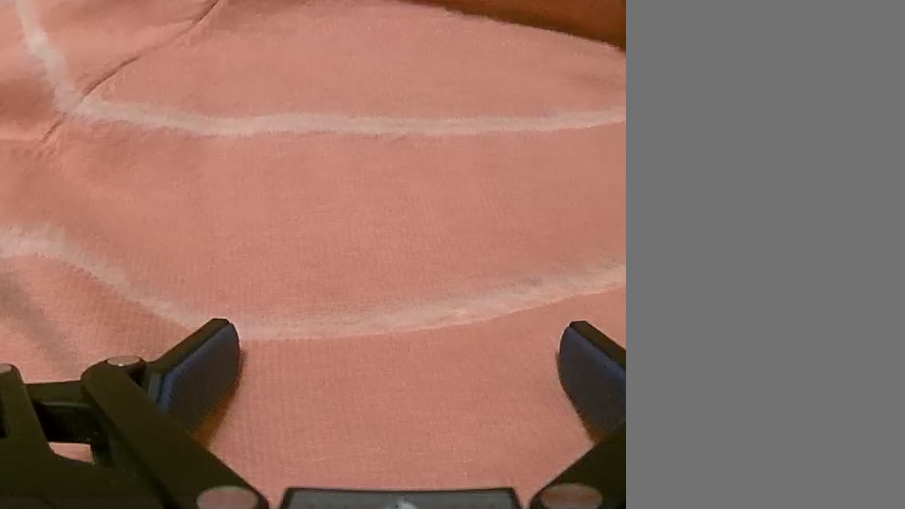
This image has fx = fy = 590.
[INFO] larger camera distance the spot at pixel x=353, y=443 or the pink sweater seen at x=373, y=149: The pink sweater seen at x=373, y=149
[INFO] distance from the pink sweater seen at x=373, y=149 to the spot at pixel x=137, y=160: 8.9 cm
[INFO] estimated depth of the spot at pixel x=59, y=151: 20.6 cm
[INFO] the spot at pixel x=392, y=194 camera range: 20.7 cm
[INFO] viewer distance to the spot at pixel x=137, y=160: 20.8 cm
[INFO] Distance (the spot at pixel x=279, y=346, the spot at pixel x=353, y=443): 3.7 cm
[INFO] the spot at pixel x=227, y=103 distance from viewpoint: 22.7 cm
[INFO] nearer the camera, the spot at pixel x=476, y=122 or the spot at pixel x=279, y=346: The spot at pixel x=279, y=346
